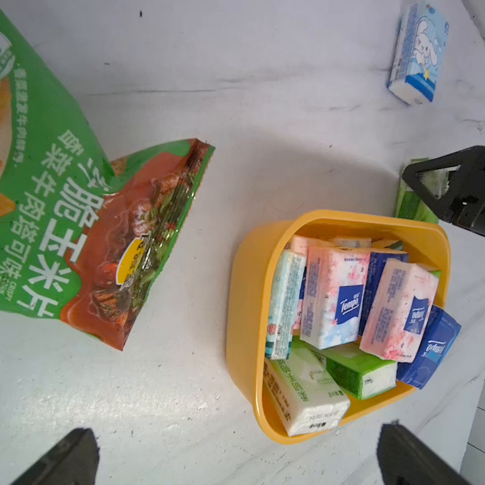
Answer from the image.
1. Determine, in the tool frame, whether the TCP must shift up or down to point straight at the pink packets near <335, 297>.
down
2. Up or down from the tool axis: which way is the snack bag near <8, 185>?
up
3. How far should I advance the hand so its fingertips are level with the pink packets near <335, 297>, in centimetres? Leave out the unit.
13.5
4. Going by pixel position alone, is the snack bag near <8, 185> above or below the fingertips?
above
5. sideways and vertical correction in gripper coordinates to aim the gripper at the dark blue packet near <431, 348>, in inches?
right 7.3 and down 3.9
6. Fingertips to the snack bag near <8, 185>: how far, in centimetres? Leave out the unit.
12.6
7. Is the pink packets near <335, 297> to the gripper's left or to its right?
right
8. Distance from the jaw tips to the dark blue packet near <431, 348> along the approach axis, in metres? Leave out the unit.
0.154
